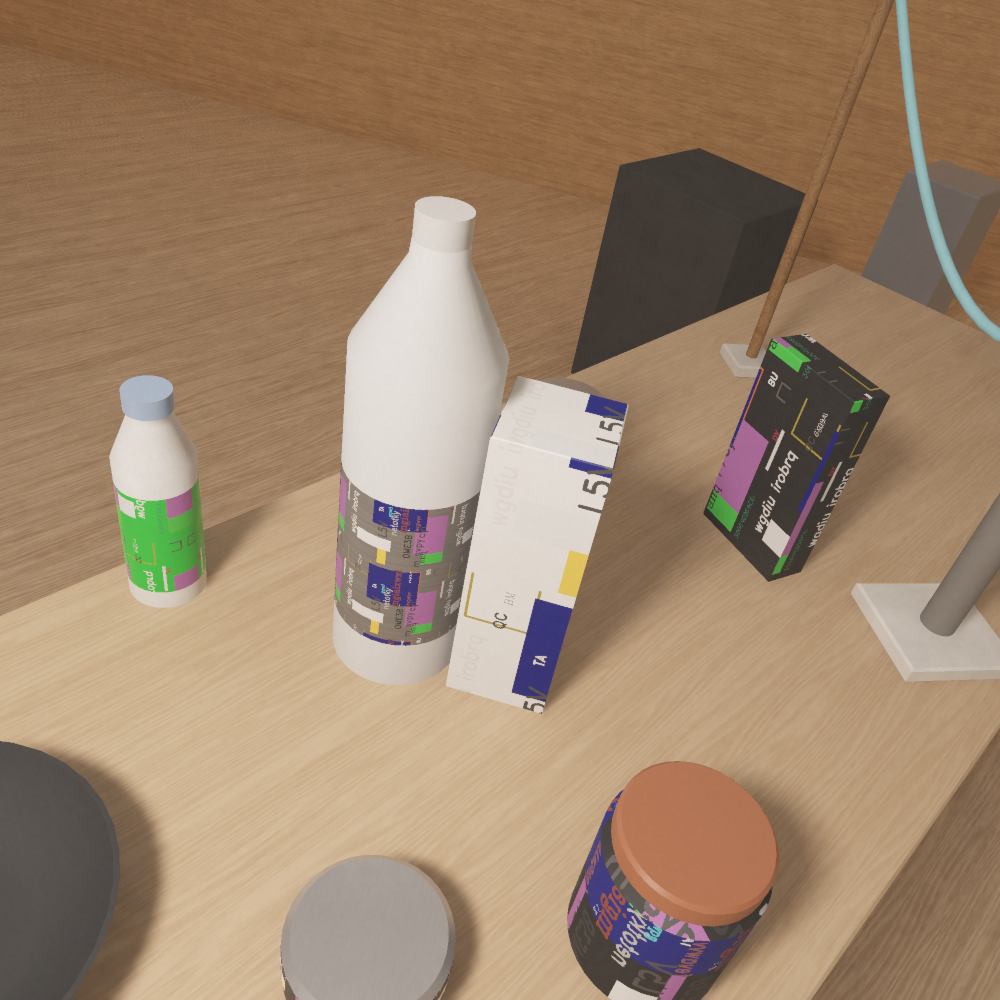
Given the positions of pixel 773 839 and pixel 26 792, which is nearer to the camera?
pixel 773 839

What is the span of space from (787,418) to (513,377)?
1.65 meters

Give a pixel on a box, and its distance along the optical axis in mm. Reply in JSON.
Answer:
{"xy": [532, 538], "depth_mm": 506}

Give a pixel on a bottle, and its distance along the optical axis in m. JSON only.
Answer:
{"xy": [415, 452], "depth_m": 0.474}

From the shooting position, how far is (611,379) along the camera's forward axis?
0.95m

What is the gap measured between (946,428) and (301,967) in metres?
0.86

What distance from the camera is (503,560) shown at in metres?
0.52

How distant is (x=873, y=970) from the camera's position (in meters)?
1.23

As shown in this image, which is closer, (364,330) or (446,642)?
(364,330)

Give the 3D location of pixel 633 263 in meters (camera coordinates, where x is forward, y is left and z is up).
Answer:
(2.083, -0.312, 0.552)

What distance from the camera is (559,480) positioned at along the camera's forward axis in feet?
1.57

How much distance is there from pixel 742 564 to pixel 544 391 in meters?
0.32

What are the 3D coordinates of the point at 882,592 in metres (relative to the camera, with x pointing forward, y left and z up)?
(0.724, -0.311, -0.075)

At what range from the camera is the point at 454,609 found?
1.891 ft

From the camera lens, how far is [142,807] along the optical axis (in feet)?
1.65

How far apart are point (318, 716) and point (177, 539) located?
148 mm

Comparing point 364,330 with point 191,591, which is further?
point 191,591

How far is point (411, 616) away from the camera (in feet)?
1.82

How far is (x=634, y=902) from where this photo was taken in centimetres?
41.0
